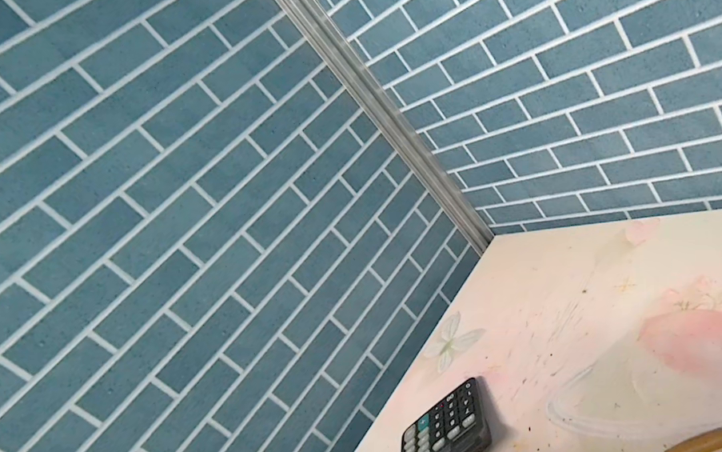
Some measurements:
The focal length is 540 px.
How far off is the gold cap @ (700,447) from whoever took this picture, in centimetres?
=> 38.5
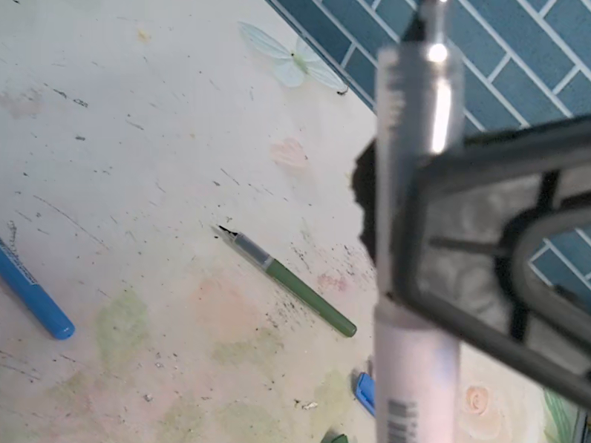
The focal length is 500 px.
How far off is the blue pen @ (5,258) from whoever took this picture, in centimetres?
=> 31.4
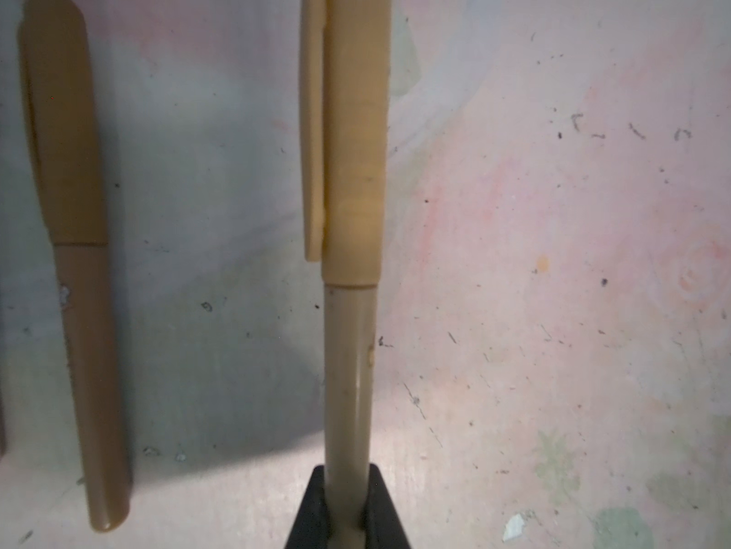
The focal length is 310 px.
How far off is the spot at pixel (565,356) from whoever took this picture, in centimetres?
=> 13.7
